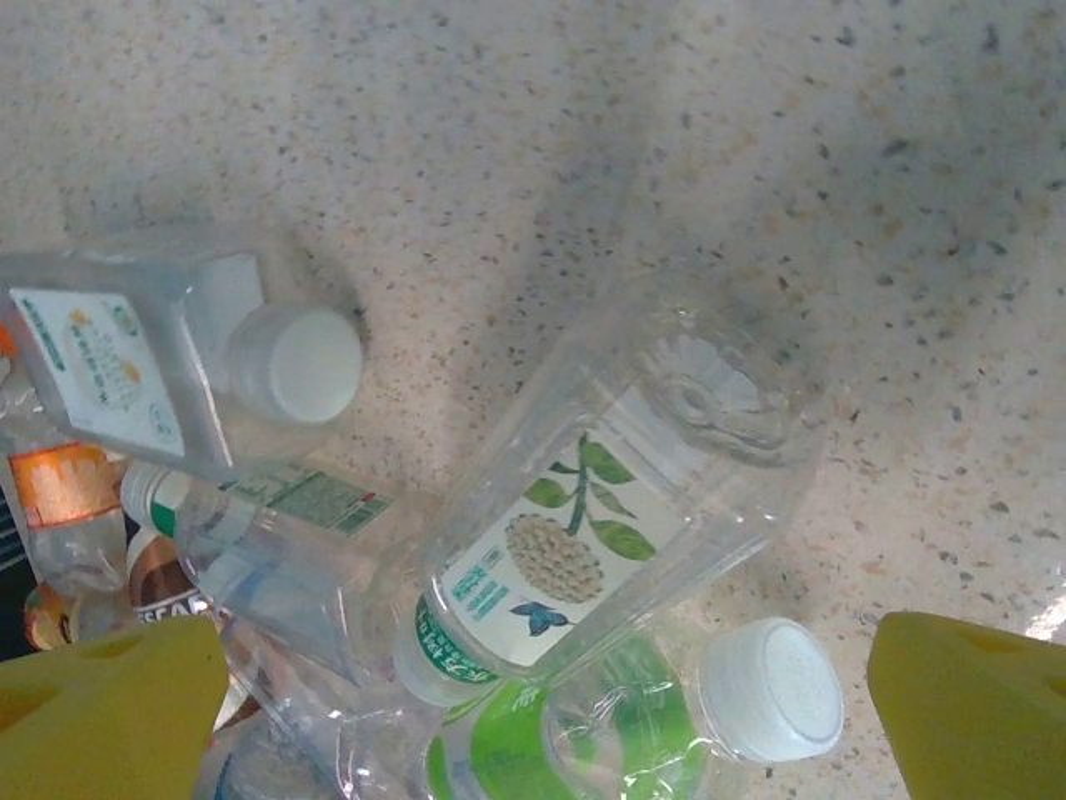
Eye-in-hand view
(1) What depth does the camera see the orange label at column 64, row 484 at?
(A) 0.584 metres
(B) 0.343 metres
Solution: (B)
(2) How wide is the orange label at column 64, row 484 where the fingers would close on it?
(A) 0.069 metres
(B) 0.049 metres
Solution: (B)
